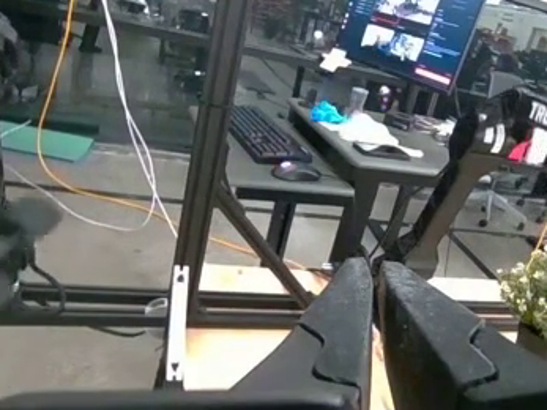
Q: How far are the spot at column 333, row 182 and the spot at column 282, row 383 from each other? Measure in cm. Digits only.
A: 126
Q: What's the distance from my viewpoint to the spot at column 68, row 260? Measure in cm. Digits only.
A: 231
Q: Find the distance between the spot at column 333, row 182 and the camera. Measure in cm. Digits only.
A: 131
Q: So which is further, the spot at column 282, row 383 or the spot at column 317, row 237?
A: spot at column 317, row 237
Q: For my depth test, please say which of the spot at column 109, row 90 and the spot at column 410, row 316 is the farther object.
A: spot at column 109, row 90
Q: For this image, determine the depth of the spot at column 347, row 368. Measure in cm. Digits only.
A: 6
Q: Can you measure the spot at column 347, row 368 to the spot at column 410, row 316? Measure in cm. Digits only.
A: 2
